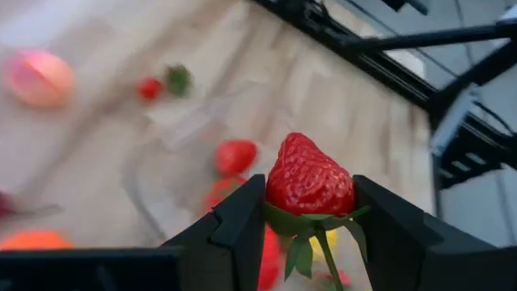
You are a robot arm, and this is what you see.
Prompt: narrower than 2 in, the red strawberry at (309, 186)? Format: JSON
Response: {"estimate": true}

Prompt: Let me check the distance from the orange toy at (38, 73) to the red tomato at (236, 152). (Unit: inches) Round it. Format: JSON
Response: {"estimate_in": 8}

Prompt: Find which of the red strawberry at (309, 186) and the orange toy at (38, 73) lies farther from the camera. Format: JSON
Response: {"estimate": "orange toy"}

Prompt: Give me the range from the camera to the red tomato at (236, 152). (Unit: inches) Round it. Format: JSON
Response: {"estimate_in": 13}

